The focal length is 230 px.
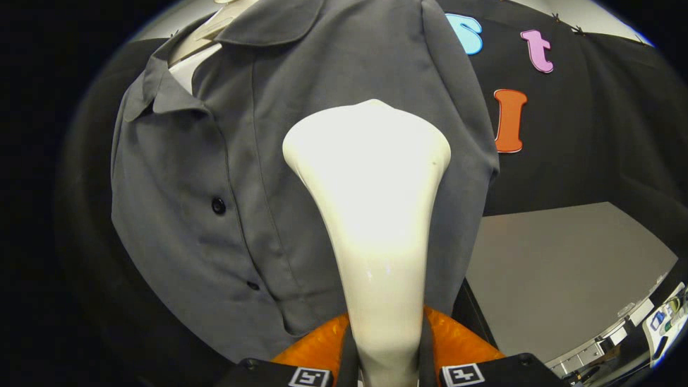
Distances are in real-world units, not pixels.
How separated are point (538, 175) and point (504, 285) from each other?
938 millimetres

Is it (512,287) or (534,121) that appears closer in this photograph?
(512,287)

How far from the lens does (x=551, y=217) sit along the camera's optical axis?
337mm

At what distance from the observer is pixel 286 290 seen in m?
0.204

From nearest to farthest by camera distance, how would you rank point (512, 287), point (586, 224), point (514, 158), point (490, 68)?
point (512, 287), point (586, 224), point (490, 68), point (514, 158)

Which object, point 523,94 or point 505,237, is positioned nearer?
point 505,237

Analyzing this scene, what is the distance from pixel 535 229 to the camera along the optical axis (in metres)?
0.314

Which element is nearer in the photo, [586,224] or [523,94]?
[586,224]

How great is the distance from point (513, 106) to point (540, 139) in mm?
228

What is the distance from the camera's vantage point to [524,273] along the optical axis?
9.08 inches

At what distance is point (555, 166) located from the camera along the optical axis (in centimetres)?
76.7

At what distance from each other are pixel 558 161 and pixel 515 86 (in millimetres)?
482

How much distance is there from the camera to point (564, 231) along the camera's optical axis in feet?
0.939

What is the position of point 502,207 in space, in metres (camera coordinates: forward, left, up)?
(0.888, -0.729, -0.062)

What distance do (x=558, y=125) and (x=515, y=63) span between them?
1.324 ft

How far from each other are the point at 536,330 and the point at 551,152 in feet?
3.451

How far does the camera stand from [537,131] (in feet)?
2.400

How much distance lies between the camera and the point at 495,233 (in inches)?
13.02

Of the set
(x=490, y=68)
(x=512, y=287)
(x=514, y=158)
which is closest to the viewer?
(x=512, y=287)

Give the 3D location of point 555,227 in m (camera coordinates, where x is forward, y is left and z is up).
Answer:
(0.304, -0.406, -0.065)

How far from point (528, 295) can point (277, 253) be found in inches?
12.02

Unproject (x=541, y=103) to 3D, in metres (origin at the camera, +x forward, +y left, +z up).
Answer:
(0.675, -0.838, 0.510)

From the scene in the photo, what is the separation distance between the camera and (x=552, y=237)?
281 mm
